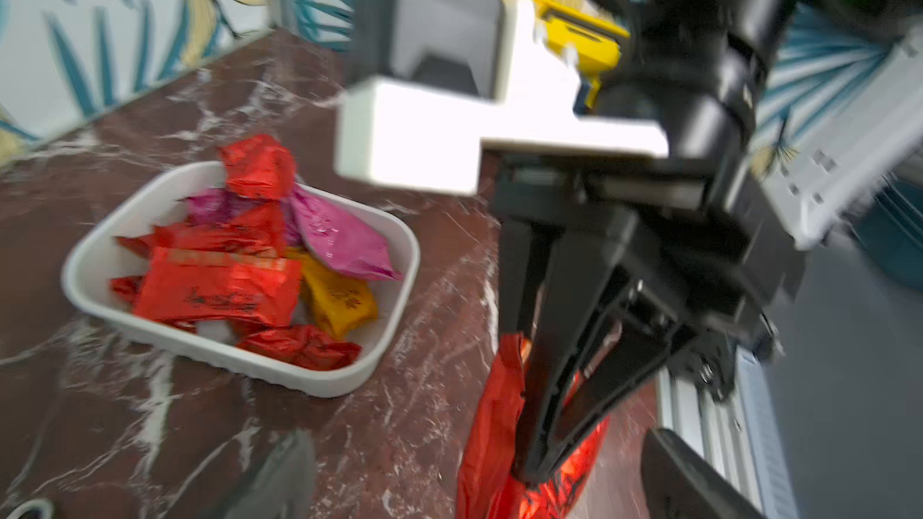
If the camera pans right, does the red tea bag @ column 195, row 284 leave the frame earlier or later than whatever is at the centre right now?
earlier
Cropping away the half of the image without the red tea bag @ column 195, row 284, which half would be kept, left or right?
left
